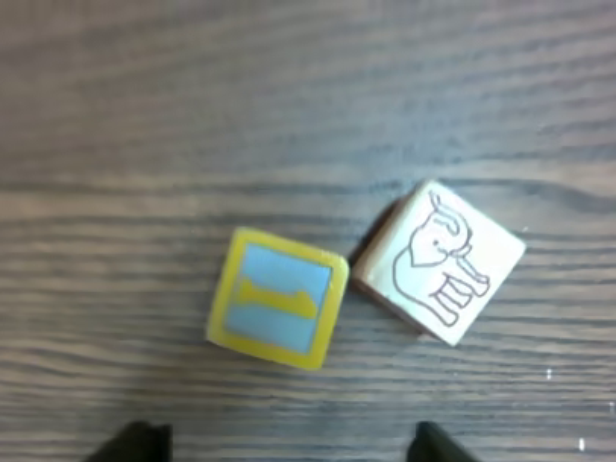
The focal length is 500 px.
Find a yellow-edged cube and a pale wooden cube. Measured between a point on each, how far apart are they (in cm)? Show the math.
Yellow-edged cube: at (281, 286), depth: about 12.3 cm
Pale wooden cube: at (437, 263), depth: about 11.9 cm
Gap across the image: about 3.8 cm
Depth gap = 12.3 - 11.9 = 0.4 cm
Total distance = sqrt(gap across the image^2 + depth gap^2) = sqrt(3.8^2 + 0.4^2) = 3.8 cm
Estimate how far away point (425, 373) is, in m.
0.149
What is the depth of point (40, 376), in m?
0.156
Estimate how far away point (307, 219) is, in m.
0.152
